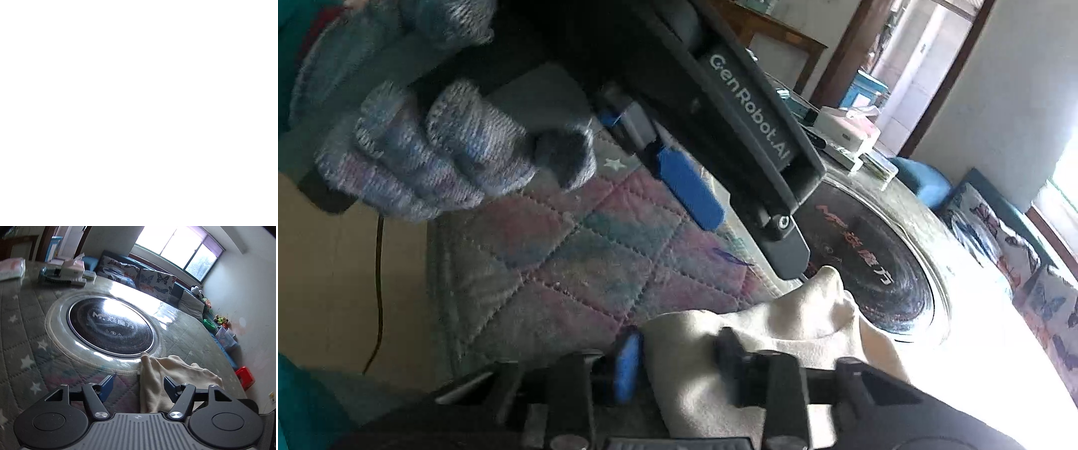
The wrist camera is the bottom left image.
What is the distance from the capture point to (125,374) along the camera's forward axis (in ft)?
0.703

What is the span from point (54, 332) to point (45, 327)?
22mm

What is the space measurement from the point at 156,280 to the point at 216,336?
55.87 inches

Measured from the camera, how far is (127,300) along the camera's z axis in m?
0.450

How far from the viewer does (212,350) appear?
524mm

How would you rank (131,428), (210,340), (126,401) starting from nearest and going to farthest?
(131,428)
(126,401)
(210,340)

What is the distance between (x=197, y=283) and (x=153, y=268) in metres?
1.313

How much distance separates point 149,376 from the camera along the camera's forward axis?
20.6 cm

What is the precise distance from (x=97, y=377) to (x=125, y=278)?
1.712 m

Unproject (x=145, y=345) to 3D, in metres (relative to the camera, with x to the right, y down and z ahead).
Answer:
(0.016, -0.004, 0.307)

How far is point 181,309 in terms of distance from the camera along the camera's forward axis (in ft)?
6.970

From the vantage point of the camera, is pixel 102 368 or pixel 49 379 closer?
pixel 49 379

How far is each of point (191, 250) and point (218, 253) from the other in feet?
2.685

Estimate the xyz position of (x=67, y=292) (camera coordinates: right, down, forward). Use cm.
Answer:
(-20.8, -16.0, 30.8)

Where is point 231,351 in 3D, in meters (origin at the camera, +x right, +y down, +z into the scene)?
(1.603, 0.071, 1.819)

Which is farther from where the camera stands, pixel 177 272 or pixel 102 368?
pixel 177 272

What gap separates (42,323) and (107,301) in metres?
0.226

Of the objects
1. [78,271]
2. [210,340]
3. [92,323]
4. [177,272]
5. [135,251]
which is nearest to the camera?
[92,323]

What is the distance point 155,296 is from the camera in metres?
1.893

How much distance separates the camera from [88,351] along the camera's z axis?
0.214 m

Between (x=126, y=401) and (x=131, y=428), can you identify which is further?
(x=126, y=401)

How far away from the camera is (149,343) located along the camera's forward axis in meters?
0.319

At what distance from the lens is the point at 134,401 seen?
0.608ft
